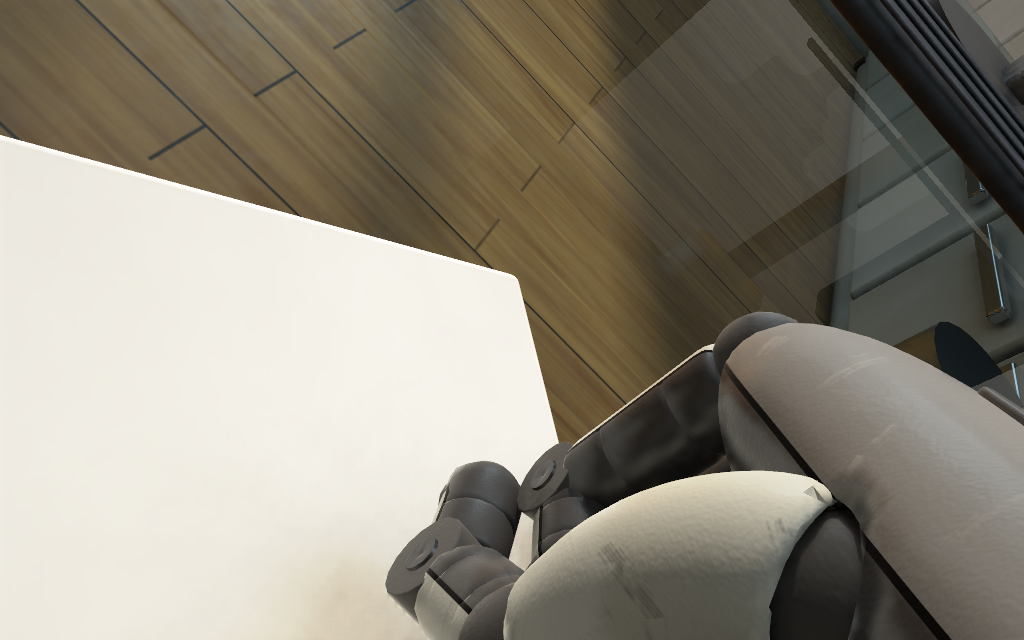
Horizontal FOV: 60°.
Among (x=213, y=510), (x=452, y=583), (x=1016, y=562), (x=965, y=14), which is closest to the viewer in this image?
(x=1016, y=562)

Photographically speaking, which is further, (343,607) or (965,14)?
(965,14)

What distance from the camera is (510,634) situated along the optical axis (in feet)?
0.302

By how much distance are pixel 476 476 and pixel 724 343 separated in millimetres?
45

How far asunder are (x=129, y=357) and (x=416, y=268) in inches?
2.83

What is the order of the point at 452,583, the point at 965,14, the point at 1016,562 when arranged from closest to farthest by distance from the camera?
1. the point at 1016,562
2. the point at 452,583
3. the point at 965,14

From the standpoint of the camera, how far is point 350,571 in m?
0.151

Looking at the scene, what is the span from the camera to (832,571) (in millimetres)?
72

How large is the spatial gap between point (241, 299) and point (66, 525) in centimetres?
5.3

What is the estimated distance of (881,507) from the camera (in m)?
0.072

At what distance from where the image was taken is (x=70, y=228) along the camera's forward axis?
148mm

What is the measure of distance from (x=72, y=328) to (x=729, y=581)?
0.112m

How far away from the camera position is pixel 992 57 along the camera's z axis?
1.027m

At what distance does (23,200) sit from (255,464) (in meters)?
0.058

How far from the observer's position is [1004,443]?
7.3 cm

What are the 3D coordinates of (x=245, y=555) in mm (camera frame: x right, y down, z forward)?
(-42, 37, 140)

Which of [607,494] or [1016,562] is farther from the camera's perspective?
[607,494]

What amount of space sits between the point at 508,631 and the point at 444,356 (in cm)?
10.4

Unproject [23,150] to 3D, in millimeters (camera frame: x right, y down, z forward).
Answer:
(-83, -29, 150)

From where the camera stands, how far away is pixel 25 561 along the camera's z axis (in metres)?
0.119

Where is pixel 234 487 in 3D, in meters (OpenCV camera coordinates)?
(-0.045, 0.027, 0.144)

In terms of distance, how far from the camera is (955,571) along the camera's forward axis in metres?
0.062

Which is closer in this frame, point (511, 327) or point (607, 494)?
point (607, 494)
